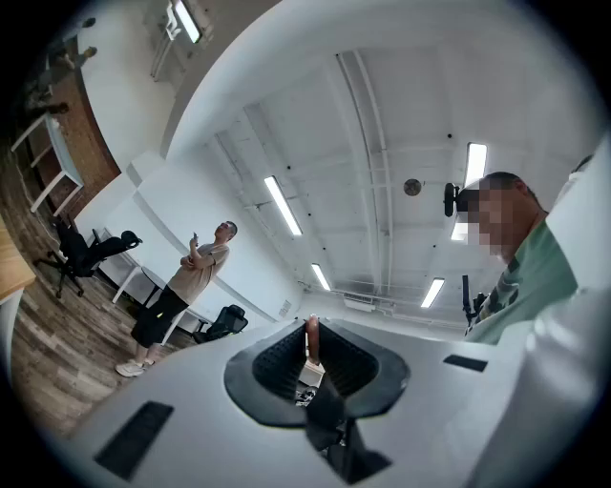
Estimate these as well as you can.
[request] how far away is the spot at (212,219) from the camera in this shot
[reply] 2.78 m
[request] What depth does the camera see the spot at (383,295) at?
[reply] 4.27 m
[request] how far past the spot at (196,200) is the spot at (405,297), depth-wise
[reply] 1.51 m
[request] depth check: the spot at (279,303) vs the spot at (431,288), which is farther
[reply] the spot at (279,303)
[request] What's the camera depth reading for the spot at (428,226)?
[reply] 2.29 m
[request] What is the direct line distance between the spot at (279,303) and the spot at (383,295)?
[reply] 3.47 m
